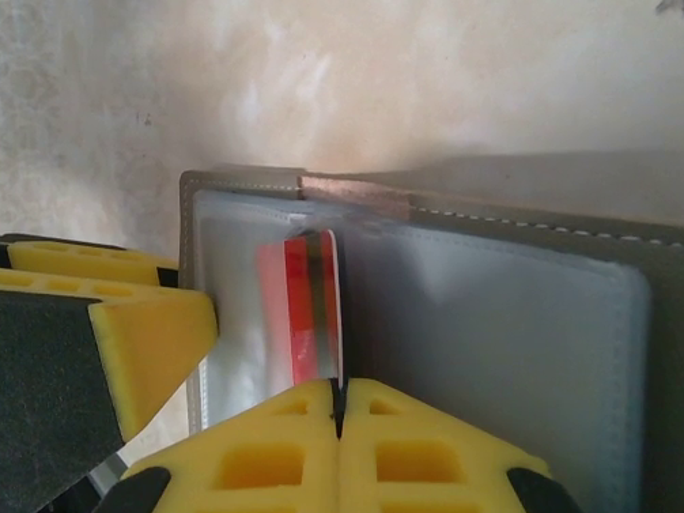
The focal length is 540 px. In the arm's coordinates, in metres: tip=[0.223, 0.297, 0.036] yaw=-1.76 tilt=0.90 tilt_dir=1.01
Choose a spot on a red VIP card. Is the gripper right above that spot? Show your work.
Red VIP card: pixel (298, 268)
Where the gripper would land: (407, 379)
Gap right in the picture ≈ -0.024 m
Gap up in the picture ≈ 0.019 m
Picture right, in the arm's axes = (cos(yaw), sin(yaw)) = (cos(-1.76), sin(-1.76)) = (-0.188, -0.982)
Picture up, in the arm's axes = (-sin(yaw), cos(yaw)) = (0.982, -0.188)
Move = gap right * picture right + gap up * picture up = -0.024 * (-0.188, -0.982) + 0.019 * (0.982, -0.188) = (0.023, 0.020) m
New position = tip + move = (0.223, 0.297) + (0.023, 0.020) = (0.246, 0.317) m
Distance to move = sqrt(0.023^2 + 0.020^2) = 0.030 m
Lined up (within 0.02 m)? 0.030 >= 0.02, so no
